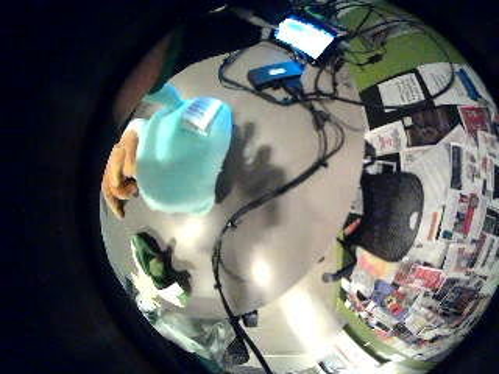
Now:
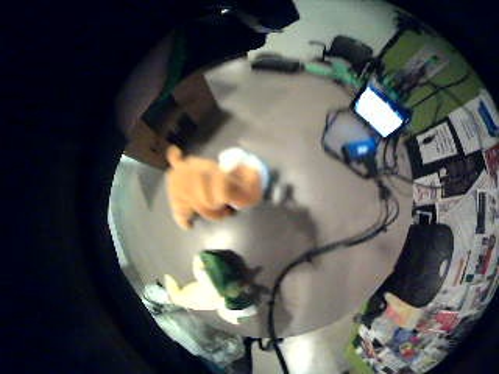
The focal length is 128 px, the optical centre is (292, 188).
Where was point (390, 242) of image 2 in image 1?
[338, 182]
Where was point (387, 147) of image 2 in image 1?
[321, 73]
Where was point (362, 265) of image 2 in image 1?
[299, 213]
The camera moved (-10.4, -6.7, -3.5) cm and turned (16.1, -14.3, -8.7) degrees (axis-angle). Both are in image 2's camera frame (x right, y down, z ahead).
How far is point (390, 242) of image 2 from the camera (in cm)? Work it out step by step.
Match in image 1: (338, 182)
Lens distortion: too large to triangulate
Depth ≈ 24.3 cm
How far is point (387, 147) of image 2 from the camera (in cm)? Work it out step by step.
Match in image 1: (321, 73)
Lens distortion: too large to triangulate
Depth ≈ 27.0 cm
